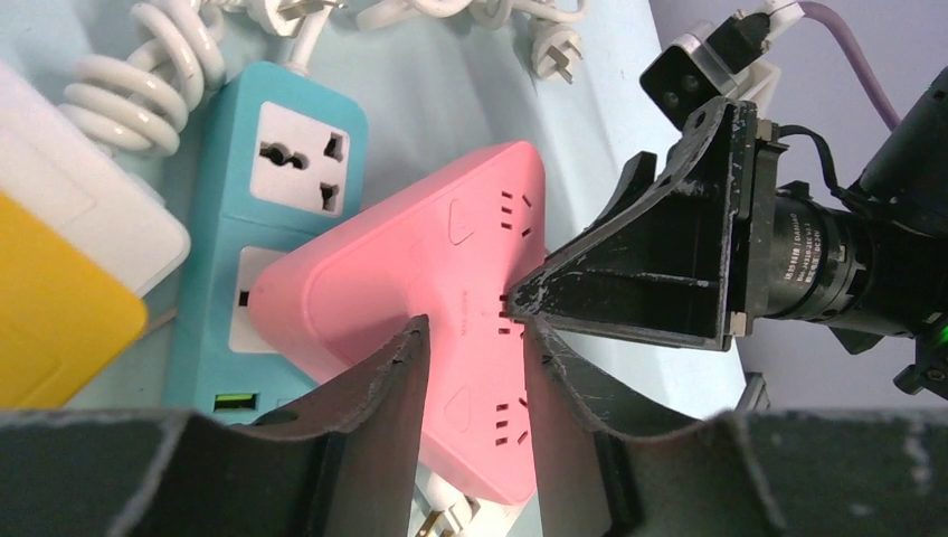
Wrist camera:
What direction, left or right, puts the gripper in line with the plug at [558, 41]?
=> right
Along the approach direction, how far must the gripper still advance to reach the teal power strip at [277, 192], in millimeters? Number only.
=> 39
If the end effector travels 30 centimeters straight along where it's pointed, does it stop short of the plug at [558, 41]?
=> No
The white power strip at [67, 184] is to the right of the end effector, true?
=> No
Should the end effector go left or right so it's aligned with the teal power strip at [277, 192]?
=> left
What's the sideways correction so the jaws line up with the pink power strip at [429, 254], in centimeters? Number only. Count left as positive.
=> 1.4
